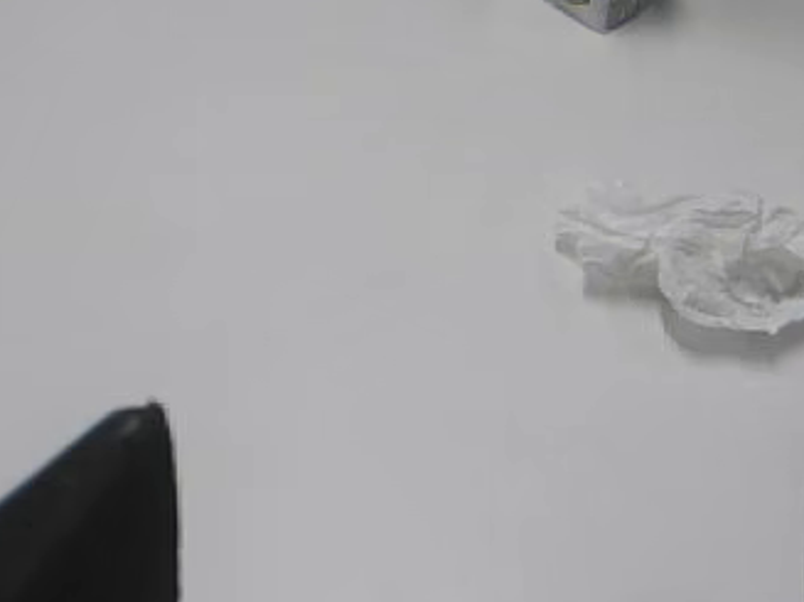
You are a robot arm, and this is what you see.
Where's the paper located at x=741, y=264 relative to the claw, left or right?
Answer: right
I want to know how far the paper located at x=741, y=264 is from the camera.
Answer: roughly 42.5 cm
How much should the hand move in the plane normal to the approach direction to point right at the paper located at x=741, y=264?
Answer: right: 9.1 cm; down: 10.5 cm
